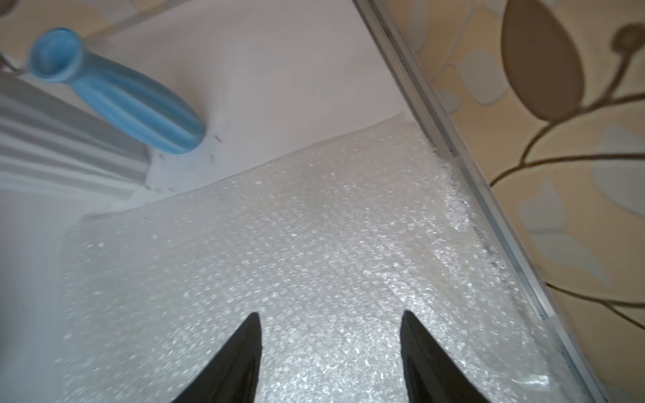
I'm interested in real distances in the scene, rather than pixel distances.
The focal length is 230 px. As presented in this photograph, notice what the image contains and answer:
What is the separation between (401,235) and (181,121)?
0.884ft

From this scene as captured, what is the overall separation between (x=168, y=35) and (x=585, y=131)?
45.7 cm

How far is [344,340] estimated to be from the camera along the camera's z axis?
0.766ft

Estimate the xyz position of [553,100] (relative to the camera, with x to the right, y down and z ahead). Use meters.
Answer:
(0.183, -0.073, 0.182)

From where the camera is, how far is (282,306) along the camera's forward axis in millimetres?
240

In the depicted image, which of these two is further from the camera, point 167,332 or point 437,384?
point 167,332

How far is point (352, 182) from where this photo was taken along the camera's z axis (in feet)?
0.860

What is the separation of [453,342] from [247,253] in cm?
23.5

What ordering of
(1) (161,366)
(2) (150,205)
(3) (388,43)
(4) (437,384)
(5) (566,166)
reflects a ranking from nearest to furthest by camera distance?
(4) (437,384)
(5) (566,166)
(1) (161,366)
(2) (150,205)
(3) (388,43)

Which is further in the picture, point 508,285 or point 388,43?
point 388,43

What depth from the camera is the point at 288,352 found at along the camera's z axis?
232 millimetres

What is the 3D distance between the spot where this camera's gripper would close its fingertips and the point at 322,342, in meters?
0.164

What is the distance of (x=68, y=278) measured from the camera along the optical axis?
0.248m

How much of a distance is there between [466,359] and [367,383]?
0.104 m

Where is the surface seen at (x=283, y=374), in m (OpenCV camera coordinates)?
(-0.043, 0.167, 0.229)

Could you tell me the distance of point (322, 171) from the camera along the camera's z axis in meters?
0.265

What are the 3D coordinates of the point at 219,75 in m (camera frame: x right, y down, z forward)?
(-0.137, -0.148, 0.291)

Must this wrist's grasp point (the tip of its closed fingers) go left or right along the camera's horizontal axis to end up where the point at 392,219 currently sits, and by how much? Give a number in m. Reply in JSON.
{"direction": "right", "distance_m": 0.075}

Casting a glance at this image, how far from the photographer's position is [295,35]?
0.301 metres

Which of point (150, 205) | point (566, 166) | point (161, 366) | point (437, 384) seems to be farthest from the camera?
point (150, 205)

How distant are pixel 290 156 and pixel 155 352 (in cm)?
24.0

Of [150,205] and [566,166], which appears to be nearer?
[566,166]

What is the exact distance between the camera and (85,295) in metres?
0.244

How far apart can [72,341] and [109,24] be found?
372 mm

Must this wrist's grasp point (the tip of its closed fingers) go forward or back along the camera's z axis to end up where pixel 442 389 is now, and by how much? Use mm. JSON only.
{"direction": "back", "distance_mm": 33}

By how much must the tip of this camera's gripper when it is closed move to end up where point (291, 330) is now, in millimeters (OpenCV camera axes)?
(-37, 79, 141)

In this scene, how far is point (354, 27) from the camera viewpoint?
0.991 ft
